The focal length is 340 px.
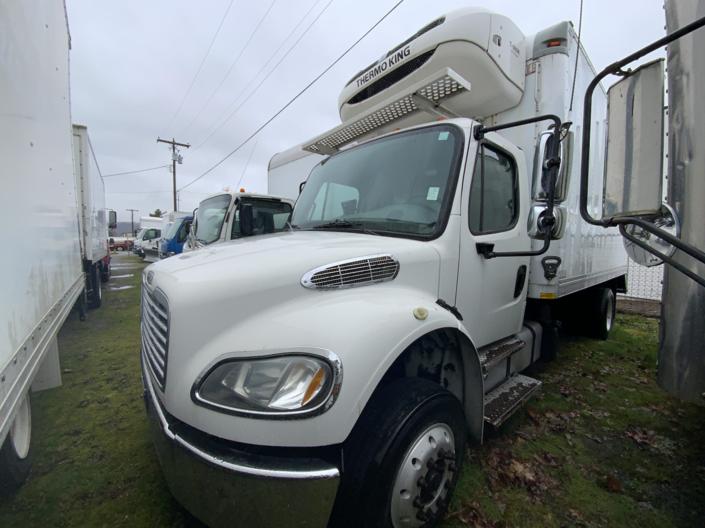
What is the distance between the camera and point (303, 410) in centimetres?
135

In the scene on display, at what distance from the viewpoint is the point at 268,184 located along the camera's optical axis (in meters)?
9.21

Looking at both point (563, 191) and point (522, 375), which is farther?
point (522, 375)

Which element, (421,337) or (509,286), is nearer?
(421,337)

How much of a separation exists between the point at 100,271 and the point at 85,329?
5.72m

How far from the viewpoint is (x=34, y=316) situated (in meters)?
2.15

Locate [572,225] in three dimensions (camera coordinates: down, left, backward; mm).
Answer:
(-419, -2371, -3680)

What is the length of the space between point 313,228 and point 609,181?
199 centimetres

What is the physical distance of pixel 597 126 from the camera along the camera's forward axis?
13.4 ft

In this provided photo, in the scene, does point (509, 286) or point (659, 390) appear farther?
point (659, 390)

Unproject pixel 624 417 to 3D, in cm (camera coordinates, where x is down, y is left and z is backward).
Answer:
(152, -270, -339)

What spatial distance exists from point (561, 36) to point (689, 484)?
12.6 ft

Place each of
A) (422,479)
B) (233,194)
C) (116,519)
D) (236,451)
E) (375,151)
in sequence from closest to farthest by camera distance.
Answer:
(236,451) < (422,479) < (116,519) < (375,151) < (233,194)

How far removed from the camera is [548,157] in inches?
83.1

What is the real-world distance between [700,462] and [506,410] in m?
1.67

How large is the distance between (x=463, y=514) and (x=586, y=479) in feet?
3.55

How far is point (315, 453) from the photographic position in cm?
144

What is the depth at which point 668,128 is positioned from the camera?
1644 mm

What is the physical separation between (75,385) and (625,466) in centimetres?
556

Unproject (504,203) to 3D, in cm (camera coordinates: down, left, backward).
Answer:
(-52, -130, -292)

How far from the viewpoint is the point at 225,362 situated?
57.0 inches

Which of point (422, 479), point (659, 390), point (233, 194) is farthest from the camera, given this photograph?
point (233, 194)

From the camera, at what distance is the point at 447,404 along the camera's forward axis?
1885mm
